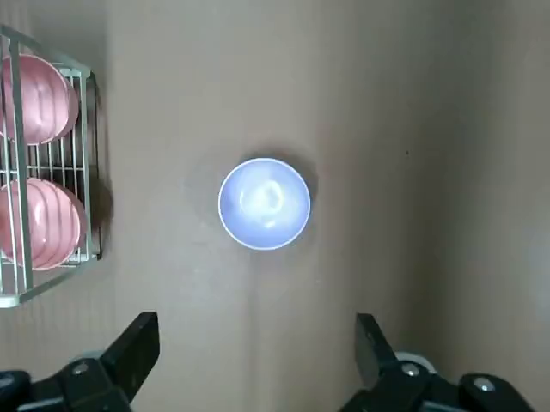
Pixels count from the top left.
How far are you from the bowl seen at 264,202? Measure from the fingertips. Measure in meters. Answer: 0.369 metres
